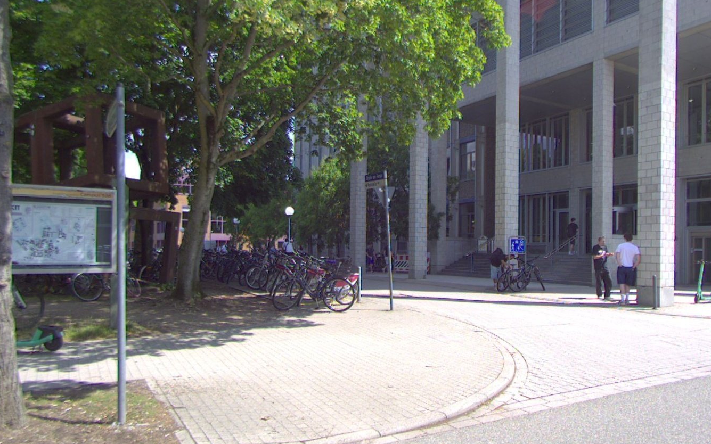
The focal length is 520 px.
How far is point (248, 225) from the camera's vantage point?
5108 centimetres

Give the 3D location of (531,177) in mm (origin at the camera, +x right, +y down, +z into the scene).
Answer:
(10503, -2577, 30894)

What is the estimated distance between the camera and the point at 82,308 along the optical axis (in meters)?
10.00

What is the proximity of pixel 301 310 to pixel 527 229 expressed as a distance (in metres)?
24.0

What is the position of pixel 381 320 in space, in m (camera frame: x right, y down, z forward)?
(0.48, 1.74, 9.61)

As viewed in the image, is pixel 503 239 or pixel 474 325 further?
pixel 503 239

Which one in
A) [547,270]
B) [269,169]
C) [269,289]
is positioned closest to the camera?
[269,289]

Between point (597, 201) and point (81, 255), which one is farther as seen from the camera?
point (597, 201)

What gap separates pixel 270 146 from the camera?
1793 centimetres

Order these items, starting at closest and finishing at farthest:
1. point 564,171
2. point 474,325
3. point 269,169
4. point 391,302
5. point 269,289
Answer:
1. point 474,325
2. point 391,302
3. point 269,289
4. point 269,169
5. point 564,171

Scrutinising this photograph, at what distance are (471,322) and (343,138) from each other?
234 inches

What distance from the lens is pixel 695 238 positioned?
2317 cm

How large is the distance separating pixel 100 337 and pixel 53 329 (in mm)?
632

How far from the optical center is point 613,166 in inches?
1033

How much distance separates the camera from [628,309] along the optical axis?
12434 mm

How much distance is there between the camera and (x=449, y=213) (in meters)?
37.9

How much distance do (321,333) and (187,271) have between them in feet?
12.6

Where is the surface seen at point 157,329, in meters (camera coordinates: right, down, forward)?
(-3.16, 1.66, 8.45)

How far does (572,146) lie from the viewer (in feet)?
93.8

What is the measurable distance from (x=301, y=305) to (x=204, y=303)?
197 cm

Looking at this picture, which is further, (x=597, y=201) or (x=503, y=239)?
(x=597, y=201)

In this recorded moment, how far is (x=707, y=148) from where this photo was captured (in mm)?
22365

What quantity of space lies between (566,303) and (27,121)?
14.7 m
